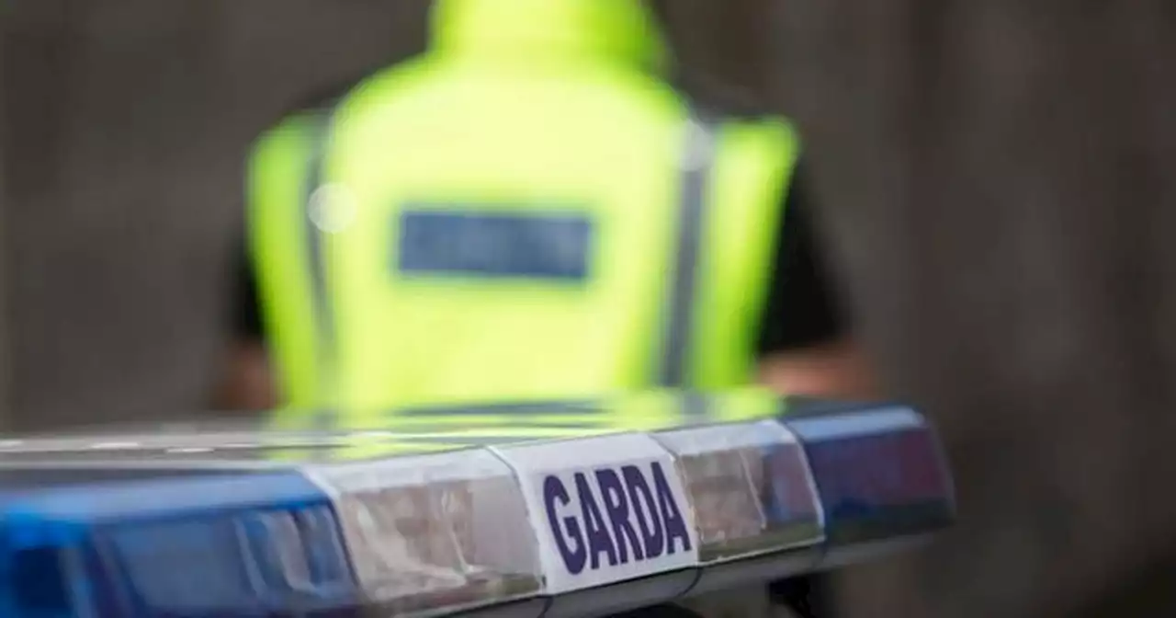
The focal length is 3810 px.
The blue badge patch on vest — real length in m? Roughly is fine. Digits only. 0.2
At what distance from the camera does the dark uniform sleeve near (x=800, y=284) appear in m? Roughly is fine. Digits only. 3.6
